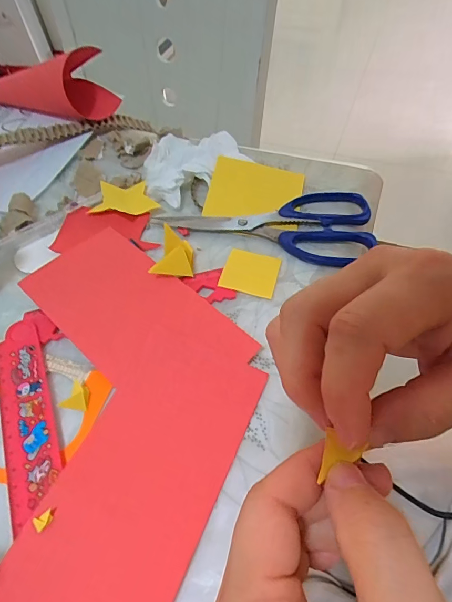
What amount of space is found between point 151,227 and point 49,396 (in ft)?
0.534

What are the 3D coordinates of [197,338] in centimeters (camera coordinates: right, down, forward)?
(-1.9, 2.5, 25.4)

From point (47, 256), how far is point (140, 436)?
0.586ft

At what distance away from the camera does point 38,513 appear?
0.657 ft

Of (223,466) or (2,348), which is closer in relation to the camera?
(223,466)

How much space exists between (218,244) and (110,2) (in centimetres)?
60.6

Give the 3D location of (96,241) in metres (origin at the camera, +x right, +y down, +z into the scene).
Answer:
(-0.108, -0.050, 0.314)

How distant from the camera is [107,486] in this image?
0.209m

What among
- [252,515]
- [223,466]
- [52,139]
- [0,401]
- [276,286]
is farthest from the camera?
[52,139]

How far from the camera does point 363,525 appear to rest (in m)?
0.109

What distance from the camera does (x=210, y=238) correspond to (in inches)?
12.71

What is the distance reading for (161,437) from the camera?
22.6cm

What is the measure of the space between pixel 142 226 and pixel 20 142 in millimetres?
183

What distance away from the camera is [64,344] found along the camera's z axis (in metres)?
0.266

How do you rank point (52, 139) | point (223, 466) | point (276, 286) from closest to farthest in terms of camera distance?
1. point (223, 466)
2. point (276, 286)
3. point (52, 139)

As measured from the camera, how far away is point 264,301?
0.921ft

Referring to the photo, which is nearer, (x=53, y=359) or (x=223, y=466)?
(x=223, y=466)

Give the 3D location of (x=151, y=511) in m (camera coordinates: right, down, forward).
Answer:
(-0.040, 0.113, 0.203)

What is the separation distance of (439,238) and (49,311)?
162.7cm

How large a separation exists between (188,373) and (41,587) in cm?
12.7

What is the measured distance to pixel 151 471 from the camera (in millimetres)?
215

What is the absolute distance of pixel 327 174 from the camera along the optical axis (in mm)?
366

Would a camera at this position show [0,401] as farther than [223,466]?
Yes
